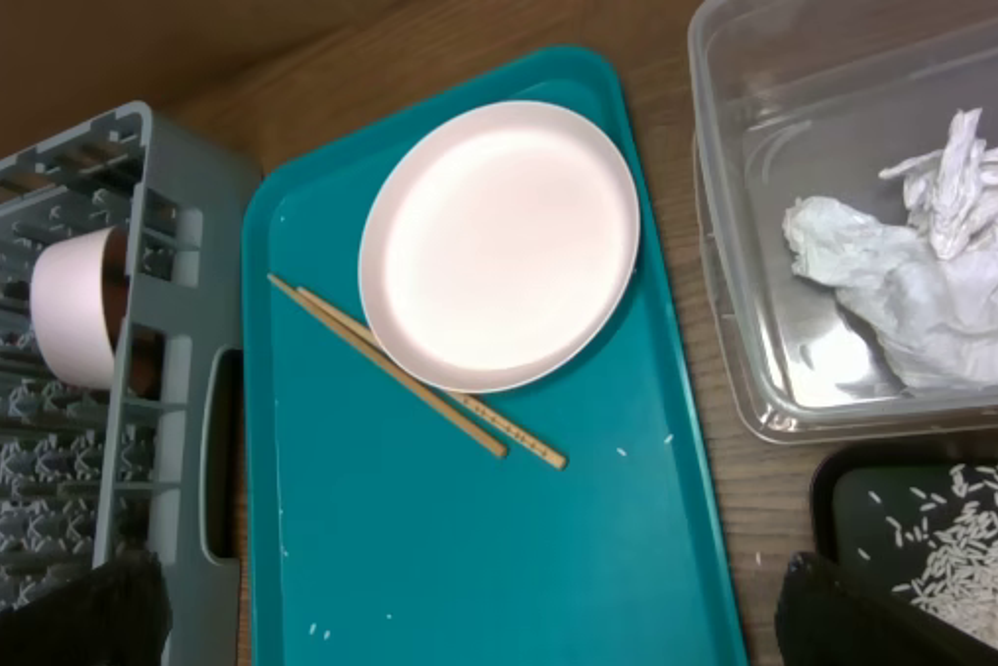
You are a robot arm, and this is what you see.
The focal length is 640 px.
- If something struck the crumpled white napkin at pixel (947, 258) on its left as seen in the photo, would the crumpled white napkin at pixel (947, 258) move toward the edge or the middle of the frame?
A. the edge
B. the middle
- A
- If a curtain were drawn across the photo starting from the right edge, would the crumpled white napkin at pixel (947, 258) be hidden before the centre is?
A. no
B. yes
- B
